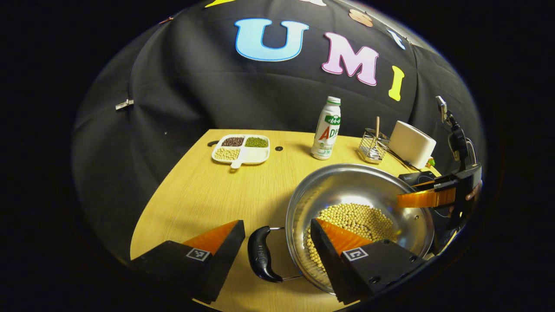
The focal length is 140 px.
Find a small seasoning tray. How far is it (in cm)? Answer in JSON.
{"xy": [253, 155], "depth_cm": 36.6}
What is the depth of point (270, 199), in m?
0.259
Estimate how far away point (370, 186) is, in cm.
24.3
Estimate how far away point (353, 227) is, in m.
0.195
